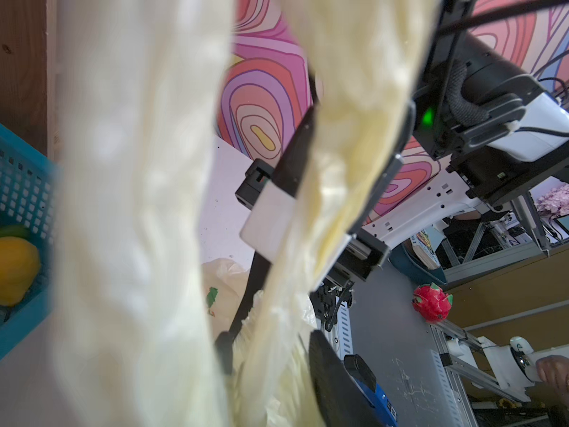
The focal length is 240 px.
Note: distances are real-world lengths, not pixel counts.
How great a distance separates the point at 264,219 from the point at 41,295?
0.779 feet

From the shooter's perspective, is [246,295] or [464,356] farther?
[464,356]

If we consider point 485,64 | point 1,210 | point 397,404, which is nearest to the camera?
point 485,64

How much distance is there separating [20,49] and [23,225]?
0.592ft

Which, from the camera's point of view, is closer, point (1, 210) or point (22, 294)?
point (22, 294)

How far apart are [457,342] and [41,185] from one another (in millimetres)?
1089

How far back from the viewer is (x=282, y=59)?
1.876 ft

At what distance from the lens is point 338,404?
0.06 metres

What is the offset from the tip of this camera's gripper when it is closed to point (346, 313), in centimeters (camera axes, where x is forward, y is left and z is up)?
(47.9, -15.1, -16.9)

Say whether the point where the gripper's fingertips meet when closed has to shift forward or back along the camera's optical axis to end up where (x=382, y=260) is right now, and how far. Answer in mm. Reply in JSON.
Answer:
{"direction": "forward", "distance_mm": 51}

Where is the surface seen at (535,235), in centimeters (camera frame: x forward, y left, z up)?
(62.6, -61.8, -5.0)

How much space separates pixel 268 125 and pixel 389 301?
59.4 cm

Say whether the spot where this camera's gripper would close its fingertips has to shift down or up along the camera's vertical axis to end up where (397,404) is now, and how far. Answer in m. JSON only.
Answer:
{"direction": "down", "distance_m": 0.326}

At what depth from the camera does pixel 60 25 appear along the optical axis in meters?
0.21

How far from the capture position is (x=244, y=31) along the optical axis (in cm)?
54.2

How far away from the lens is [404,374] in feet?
1.92

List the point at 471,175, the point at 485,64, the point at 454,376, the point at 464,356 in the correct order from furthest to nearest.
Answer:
the point at 464,356
the point at 454,376
the point at 471,175
the point at 485,64

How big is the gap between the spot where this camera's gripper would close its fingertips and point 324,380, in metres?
0.03

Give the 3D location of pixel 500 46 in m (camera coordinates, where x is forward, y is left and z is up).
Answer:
(0.536, -0.464, 0.338)

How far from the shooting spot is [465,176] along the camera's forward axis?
36.7 cm

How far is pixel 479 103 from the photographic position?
169 millimetres

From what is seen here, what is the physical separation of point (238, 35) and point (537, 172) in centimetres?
59.2

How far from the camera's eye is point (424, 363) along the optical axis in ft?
2.16

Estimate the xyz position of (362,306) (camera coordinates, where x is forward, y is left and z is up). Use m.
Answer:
(0.627, -0.198, -0.221)

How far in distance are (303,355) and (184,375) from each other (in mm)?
37

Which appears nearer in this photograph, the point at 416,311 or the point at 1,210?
the point at 1,210

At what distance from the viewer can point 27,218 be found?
0.27 metres
